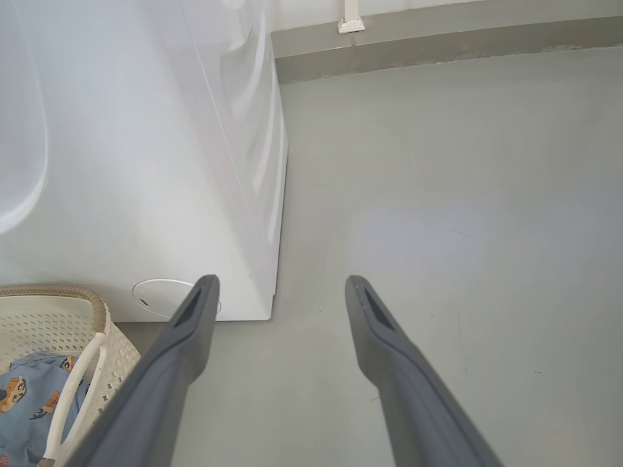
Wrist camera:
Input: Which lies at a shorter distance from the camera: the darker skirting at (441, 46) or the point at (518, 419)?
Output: The point at (518, 419) sits closer.
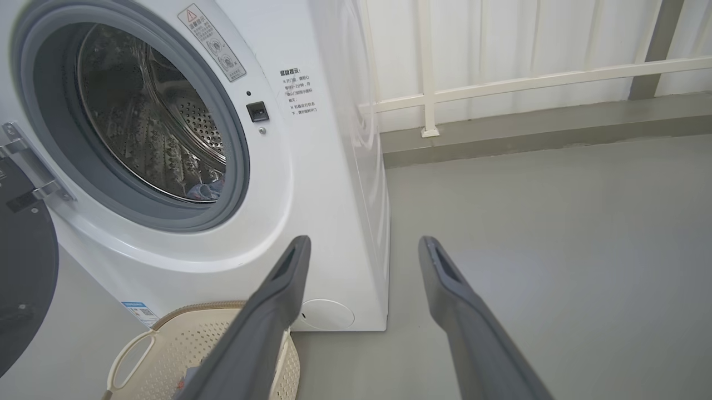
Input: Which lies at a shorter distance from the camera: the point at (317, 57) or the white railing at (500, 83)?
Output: The point at (317, 57) sits closer.
